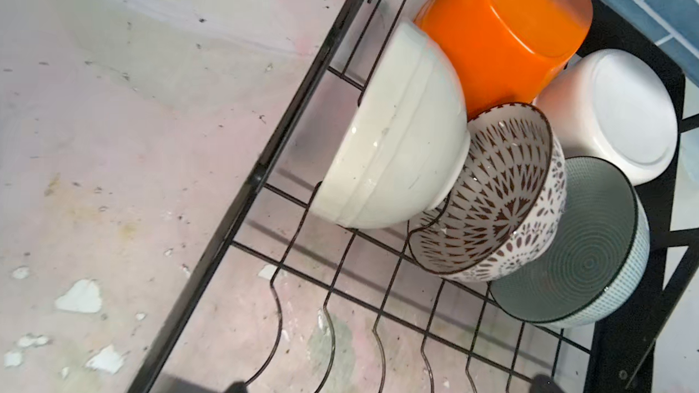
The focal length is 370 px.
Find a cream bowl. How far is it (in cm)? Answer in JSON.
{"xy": [403, 147], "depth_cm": 17.7}
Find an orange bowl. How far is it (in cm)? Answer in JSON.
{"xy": [507, 18], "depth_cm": 22.9}
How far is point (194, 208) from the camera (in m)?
0.242
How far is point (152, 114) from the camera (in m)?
0.246
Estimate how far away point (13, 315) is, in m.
0.201
